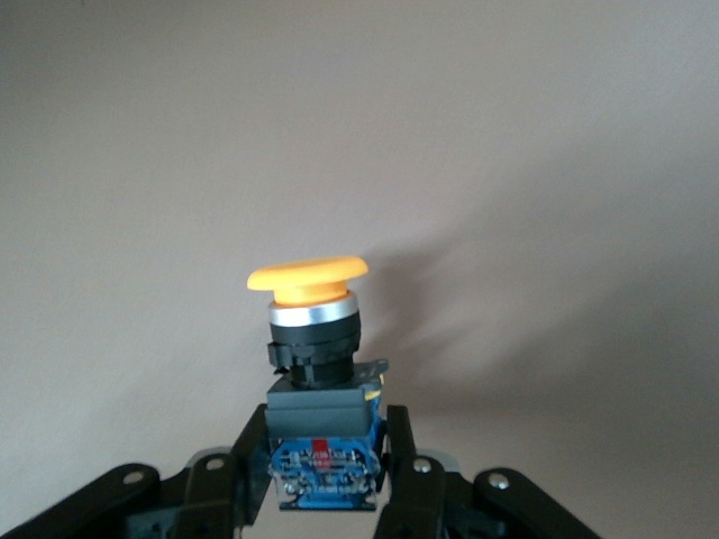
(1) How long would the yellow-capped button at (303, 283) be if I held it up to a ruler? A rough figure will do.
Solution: 3 centimetres
